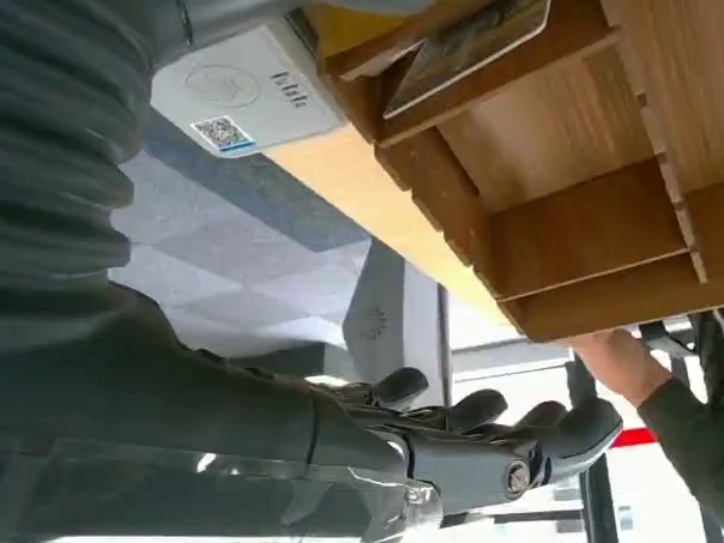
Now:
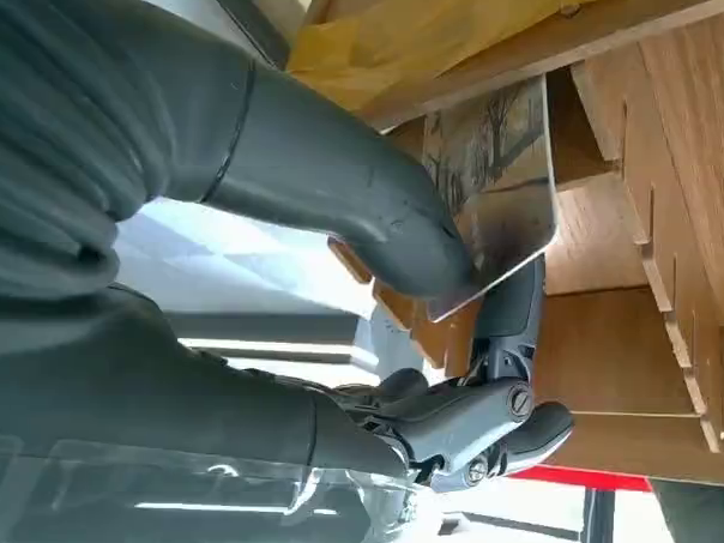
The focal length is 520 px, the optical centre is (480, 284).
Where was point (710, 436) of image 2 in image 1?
[699, 268]
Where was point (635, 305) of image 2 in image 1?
[621, 185]
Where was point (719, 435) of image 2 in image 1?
[706, 271]
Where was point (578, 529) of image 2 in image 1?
[579, 507]
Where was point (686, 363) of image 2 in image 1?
[676, 198]
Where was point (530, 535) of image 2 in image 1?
[531, 523]
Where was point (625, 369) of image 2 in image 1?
[624, 234]
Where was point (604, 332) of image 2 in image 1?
[600, 212]
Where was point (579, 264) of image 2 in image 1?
[570, 160]
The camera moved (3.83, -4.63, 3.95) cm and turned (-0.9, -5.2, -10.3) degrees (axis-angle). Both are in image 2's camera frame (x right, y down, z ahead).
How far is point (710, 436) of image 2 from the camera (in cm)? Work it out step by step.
Same point in image 1: (699, 268)
Lens distortion: small
Without the rotation = (699, 268) rotated by (0.9, 5.2, 10.3) degrees = (757, 305)
Shift in y = 305 - 436 = -131 px
Pixels from centre = 305 - 284 = 21 px
Depth = (focal length × move down - pixels from centre × move ahead) / shift = (520 × (-4.63) - 21 × 3.95) / (-131) = (-2407.6 - 82.95) / (-131) = -2490.55 / (-131) = 19.0 cm
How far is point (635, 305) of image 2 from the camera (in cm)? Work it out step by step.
Same point in image 1: (621, 185)
Lens distortion: small
Without the rotation = (621, 185) rotated by (0.9, 5.2, 10.3) degrees = (690, 205)
Shift in y = 205 - 305 = -100 px
Pixels from centre = 205 - 284 = -79 px
Depth = (focal length × move down - pixels from centre × move ahead) / shift = (520 × (-4.63) - (-79) × 3.95) / (-100) = (-2407.6 - (-312.05)) / (-100) = -2095.55 / (-100) = 21.0 cm
